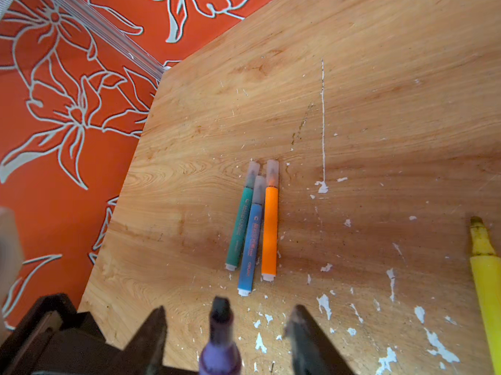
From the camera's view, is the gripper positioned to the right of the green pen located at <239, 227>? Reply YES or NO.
NO
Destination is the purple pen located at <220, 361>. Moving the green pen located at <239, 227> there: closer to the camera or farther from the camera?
Closer
